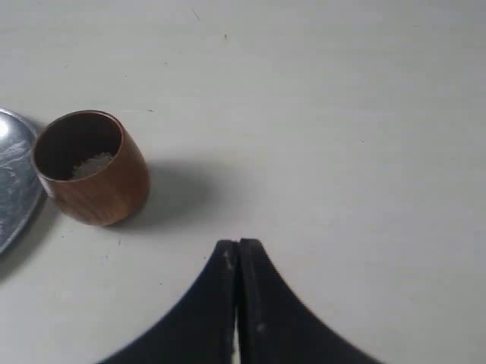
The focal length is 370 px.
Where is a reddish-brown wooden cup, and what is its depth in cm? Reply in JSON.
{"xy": [103, 197], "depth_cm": 27.3}
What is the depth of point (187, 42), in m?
0.456
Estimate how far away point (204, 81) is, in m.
0.418
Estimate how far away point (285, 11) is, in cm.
48.5
